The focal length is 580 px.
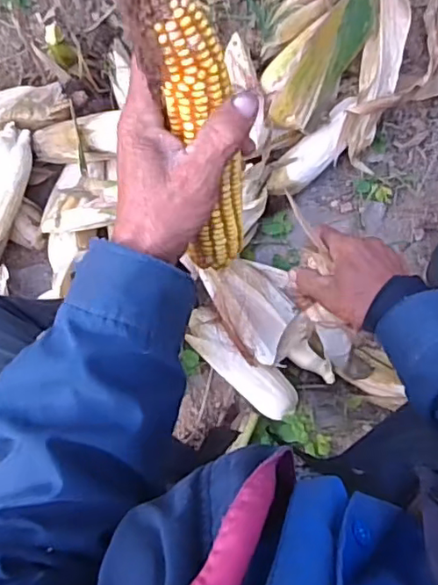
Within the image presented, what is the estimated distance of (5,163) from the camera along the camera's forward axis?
0.884 m

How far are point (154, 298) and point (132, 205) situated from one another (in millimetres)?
60

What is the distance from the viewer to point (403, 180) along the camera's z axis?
975 millimetres

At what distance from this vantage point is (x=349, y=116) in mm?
903

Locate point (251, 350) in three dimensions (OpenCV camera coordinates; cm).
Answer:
(4.9, 8.7, 86.5)

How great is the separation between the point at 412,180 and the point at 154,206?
0.729 m

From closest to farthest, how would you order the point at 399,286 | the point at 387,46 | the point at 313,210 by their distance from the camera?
the point at 399,286, the point at 387,46, the point at 313,210

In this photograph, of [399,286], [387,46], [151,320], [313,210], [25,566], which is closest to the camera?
[25,566]

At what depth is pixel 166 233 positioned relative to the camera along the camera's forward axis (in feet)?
1.181

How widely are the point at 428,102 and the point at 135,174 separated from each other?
0.760m

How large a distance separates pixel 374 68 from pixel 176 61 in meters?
0.642

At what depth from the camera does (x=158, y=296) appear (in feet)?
1.235

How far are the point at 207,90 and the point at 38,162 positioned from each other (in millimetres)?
672

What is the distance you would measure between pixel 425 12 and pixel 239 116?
2.416 ft

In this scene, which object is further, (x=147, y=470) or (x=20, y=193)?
(x=20, y=193)

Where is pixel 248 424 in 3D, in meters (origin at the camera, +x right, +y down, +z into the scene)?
(0.047, 0.206, 0.894)

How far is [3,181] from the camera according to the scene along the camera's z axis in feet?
2.899

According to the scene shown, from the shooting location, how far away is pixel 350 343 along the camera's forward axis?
622 millimetres

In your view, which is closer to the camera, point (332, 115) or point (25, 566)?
point (25, 566)

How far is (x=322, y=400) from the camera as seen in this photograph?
0.922 m

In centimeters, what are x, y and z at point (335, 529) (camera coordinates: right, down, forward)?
(5.8, 11.8, 28.4)

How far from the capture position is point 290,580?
0.236 metres

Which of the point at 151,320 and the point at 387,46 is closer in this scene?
the point at 151,320
